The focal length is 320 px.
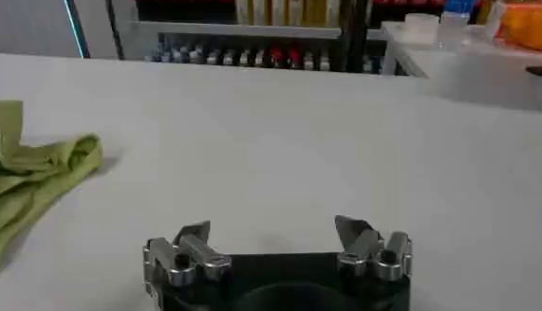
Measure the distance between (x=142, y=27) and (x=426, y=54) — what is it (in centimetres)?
112.8

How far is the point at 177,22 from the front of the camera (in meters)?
1.307

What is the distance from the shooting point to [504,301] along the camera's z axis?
0.235 metres

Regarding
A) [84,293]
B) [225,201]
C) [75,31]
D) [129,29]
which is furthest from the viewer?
[75,31]

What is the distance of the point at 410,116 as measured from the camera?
495 mm

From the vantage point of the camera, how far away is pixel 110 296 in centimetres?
23.1

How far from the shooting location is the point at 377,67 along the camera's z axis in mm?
1374

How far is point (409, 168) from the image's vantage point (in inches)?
14.83

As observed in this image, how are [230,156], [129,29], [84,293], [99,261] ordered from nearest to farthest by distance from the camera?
1. [84,293]
2. [99,261]
3. [230,156]
4. [129,29]

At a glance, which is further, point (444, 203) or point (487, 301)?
point (444, 203)

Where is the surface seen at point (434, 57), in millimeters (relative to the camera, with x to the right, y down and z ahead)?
(396, -238, 766)

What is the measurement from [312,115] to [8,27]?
2428 mm

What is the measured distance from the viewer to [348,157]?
1.291ft

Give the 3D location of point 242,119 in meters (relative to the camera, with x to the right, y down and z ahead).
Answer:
(-0.043, -0.053, 0.472)

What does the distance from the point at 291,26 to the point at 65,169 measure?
44.22 inches

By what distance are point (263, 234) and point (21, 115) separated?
282 millimetres

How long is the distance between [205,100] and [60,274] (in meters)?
0.341

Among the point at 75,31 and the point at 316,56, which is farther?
the point at 75,31

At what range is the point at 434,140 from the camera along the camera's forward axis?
1.417 feet

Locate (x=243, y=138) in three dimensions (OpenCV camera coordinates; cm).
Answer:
(-3.7, -2.2, 42.6)

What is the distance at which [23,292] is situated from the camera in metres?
0.232

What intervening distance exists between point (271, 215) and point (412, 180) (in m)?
0.170

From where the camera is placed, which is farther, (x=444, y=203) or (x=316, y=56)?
(x=316, y=56)
